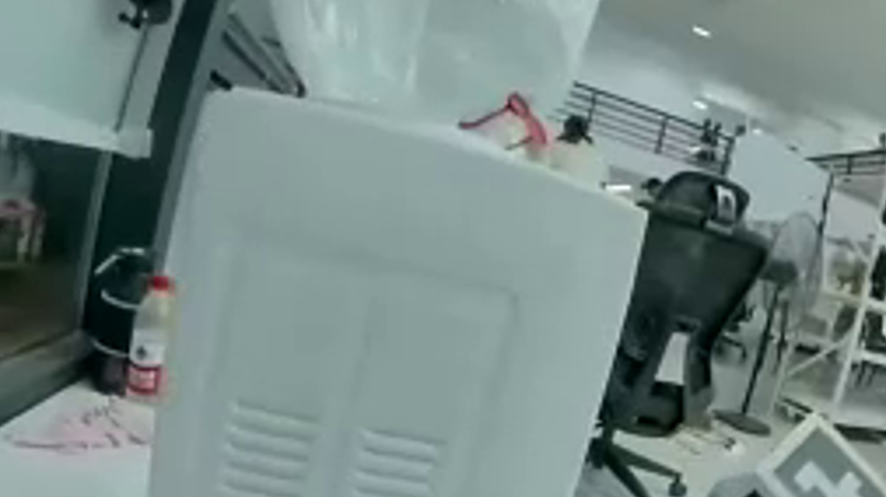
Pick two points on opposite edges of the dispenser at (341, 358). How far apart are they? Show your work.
Real size ~ 26.1 cm
Endpoints: (172, 330), (597, 401)
Size in pixels = sqrt((597 - 172)**2 + (401 - 330)**2) = 431 px
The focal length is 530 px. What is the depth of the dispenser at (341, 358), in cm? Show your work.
Depth = focal length * real size / size in pixels = 530 * 26.1 / 431 = 32.1 cm
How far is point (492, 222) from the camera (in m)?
0.302
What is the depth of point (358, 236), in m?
0.289
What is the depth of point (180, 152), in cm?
87.2
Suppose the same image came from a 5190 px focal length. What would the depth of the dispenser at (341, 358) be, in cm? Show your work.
Depth = focal length * real size / size in pixels = 5190 * 26.1 / 431 = 314.3 cm
